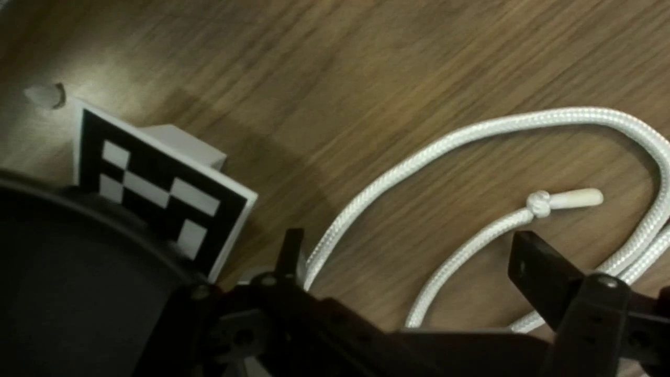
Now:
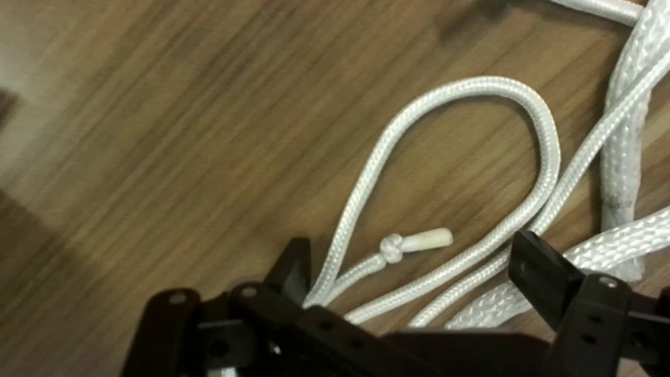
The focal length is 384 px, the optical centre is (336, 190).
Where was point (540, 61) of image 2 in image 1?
out of view
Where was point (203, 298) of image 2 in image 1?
on the gripper
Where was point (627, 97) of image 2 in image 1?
out of view
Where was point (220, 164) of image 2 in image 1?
[468, 211]
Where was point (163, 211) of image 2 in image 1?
[413, 243]
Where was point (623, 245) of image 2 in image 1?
out of view
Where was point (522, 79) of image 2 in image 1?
out of view
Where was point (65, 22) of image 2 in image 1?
[385, 94]
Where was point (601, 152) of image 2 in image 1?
out of view
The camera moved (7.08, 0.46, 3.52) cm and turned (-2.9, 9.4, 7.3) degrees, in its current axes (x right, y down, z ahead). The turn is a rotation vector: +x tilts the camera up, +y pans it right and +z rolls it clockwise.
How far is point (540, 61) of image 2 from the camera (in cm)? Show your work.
In image 1: out of view, so can't triangulate
Depth ~ 14.7 cm
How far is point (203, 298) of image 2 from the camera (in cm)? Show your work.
In image 1: it moves with the camera, so can't triangulate
Depth ~ 10.5 cm
